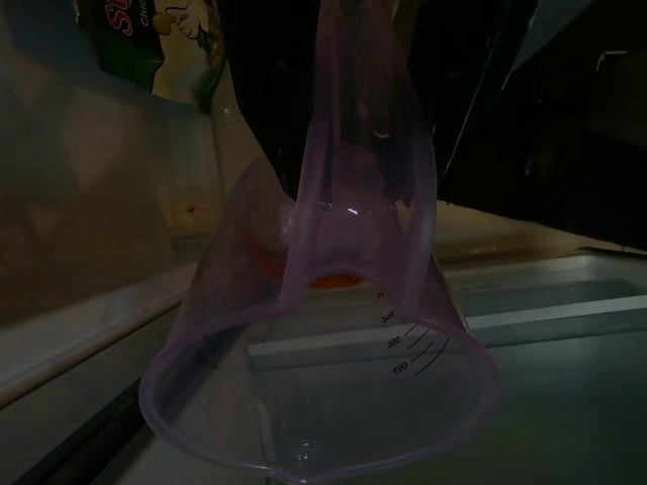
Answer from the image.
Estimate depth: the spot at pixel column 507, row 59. 6.5 centimeters or so.
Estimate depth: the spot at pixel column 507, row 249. 62.1 centimeters or so.
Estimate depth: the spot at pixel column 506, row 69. 6.6 centimeters or so.
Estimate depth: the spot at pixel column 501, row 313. 34.2 centimeters or so.
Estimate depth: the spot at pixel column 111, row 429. 18.0 centimeters or so.
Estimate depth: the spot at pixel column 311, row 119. 7.3 centimeters or so.
